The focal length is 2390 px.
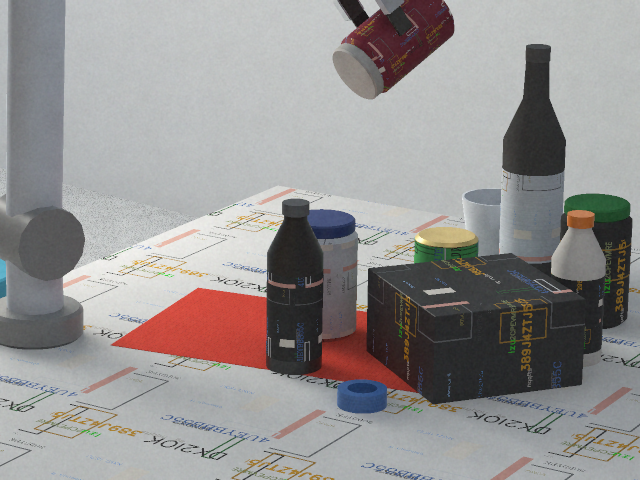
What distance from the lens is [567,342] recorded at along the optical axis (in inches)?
101.70

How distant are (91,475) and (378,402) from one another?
34.1cm

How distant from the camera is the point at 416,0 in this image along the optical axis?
9.503 ft

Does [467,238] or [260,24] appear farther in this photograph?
[260,24]

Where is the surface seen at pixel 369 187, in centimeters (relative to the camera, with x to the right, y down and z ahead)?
(11.9, -12.6, 571.8)

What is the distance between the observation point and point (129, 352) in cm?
268.9

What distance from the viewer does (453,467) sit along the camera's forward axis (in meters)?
2.37

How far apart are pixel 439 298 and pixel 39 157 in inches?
18.66

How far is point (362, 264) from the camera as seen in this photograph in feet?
9.91

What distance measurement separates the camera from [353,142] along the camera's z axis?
18.766 feet

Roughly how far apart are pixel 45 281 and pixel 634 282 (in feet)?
2.47

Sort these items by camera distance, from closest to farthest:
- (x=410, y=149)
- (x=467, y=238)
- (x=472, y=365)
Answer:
(x=472, y=365), (x=467, y=238), (x=410, y=149)

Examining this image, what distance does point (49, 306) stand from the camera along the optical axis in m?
2.71

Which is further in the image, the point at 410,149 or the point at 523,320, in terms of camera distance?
the point at 410,149

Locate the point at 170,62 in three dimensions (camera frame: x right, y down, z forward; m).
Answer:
(-0.379, -0.450, 6.048)

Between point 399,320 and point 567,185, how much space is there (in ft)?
9.16

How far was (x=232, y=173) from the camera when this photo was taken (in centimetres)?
599.4
